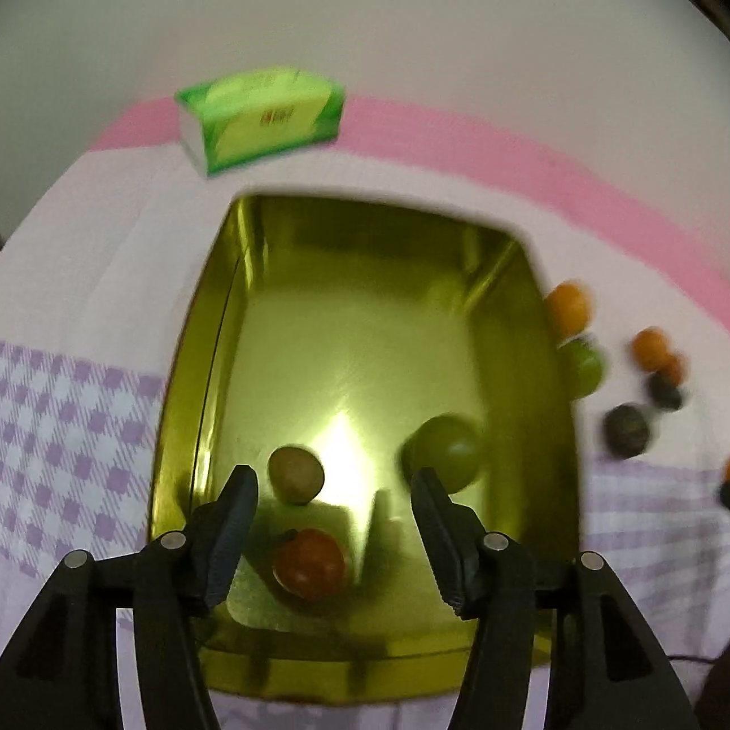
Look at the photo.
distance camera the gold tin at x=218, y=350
I'd say 18 centimeters.

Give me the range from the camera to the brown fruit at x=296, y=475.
It's roughly 14 centimeters from the lens.

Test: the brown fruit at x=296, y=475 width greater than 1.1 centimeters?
Yes.

